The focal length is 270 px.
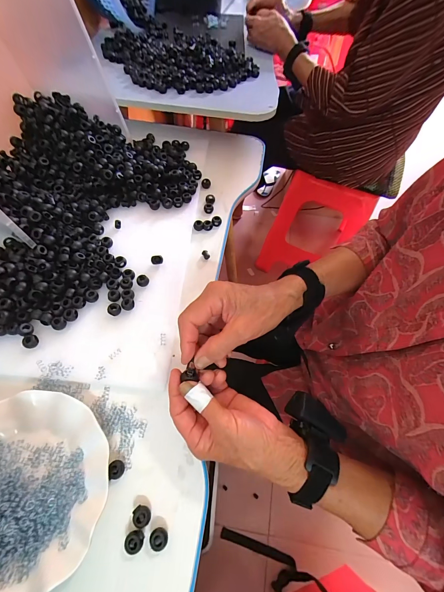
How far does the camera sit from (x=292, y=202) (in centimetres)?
89.1

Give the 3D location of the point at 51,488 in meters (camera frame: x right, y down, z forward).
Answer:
(-0.178, 0.201, 0.277)

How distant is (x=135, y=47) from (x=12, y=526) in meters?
0.883

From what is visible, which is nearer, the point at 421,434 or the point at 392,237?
the point at 421,434

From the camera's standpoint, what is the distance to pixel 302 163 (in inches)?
32.44

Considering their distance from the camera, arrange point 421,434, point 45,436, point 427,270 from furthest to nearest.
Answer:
point 45,436 > point 427,270 > point 421,434

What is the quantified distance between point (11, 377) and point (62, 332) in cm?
7.9

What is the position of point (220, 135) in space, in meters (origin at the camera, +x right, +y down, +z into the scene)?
(-0.003, -0.362, 0.611)

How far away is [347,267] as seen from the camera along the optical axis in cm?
33.1

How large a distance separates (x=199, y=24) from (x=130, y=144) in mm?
506

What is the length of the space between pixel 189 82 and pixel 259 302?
0.548 meters

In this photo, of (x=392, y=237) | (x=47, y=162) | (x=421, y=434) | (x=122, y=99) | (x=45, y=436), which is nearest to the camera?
(x=421, y=434)

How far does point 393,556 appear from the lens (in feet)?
0.809

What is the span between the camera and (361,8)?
68.3 centimetres

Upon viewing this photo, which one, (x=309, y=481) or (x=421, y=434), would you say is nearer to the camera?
(x=421, y=434)

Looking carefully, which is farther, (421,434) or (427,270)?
(427,270)

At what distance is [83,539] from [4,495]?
96 millimetres

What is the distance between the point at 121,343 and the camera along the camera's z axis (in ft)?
1.158

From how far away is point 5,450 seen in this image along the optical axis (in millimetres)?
296

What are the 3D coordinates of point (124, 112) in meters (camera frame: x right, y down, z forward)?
(-0.227, -0.426, 0.628)

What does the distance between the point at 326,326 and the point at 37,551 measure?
42.1cm

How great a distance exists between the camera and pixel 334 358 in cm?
36.4

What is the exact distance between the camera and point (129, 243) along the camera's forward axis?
43.4cm
